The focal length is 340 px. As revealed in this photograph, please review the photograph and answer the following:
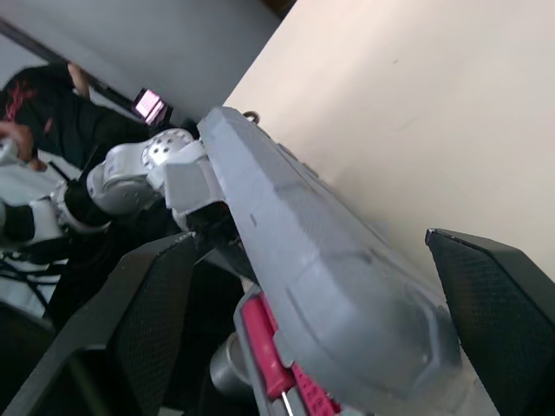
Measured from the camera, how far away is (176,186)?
0.24 meters

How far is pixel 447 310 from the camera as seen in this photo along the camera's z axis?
0.290 feet

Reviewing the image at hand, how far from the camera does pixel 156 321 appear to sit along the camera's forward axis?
7.2 cm

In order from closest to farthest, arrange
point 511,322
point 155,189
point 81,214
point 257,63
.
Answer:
point 511,322, point 155,189, point 81,214, point 257,63

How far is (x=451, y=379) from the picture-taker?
0.257 ft

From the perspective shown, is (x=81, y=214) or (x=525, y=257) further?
(x=81, y=214)

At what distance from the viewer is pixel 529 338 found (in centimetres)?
6.2

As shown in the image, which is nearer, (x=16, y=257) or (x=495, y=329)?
(x=495, y=329)

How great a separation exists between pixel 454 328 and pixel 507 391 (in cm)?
1.9

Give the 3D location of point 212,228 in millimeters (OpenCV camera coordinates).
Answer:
(-52, 16, 274)

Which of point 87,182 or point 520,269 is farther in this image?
point 87,182

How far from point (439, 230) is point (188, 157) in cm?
21.1

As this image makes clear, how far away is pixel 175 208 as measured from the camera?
23.9 centimetres

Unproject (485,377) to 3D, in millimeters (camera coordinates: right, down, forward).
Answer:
(46, 38, 75)

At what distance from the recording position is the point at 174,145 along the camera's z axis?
304 mm

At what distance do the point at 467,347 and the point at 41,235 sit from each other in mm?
385

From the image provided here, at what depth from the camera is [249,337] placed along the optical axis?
268 mm

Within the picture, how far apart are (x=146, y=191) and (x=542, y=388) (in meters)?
0.34

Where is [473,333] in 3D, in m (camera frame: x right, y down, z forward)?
(0.045, 0.029, 0.078)

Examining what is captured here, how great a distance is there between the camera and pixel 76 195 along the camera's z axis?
1.199 ft

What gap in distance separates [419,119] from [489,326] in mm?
234

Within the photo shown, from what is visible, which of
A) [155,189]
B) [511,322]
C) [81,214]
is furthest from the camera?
[81,214]
